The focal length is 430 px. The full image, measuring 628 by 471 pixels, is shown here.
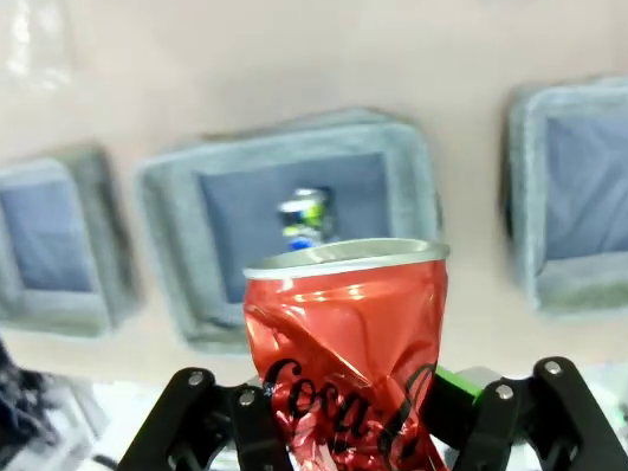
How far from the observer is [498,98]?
394 mm

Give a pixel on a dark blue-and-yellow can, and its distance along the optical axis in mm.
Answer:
[305, 219], 416 mm

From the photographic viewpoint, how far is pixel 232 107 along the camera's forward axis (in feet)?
1.46

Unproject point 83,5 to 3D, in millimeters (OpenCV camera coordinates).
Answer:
(-289, -281, 430)

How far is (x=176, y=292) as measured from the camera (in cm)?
46.0

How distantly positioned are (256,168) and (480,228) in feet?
0.81

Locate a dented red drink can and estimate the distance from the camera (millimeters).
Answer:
(349,361), 99 millimeters

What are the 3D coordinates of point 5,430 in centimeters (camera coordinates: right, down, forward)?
(-190.9, 118.9, 197.9)

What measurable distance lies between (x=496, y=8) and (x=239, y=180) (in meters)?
0.32

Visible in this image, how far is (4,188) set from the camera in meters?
0.53

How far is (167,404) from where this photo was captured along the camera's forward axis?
4.14 inches

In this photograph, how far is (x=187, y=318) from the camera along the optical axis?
0.47 metres

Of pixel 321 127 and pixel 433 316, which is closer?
pixel 433 316

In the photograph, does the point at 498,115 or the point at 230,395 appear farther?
the point at 498,115

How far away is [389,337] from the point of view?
100mm

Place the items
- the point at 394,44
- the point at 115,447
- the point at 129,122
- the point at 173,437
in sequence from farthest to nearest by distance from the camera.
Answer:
the point at 115,447, the point at 129,122, the point at 394,44, the point at 173,437

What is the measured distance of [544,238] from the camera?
42.4cm

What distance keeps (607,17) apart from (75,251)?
71.3 centimetres

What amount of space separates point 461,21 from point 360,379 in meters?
0.39
